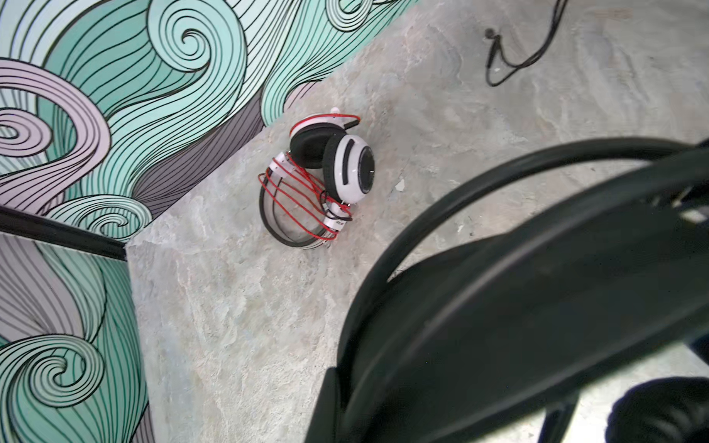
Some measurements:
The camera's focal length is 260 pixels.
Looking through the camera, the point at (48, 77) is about 15 inches away.
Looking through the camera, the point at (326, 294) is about 16 inches away.
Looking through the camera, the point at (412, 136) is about 18 inches away.
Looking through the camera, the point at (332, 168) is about 15 inches away.
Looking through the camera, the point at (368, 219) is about 17 inches away.
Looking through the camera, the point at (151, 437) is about 17 inches away.
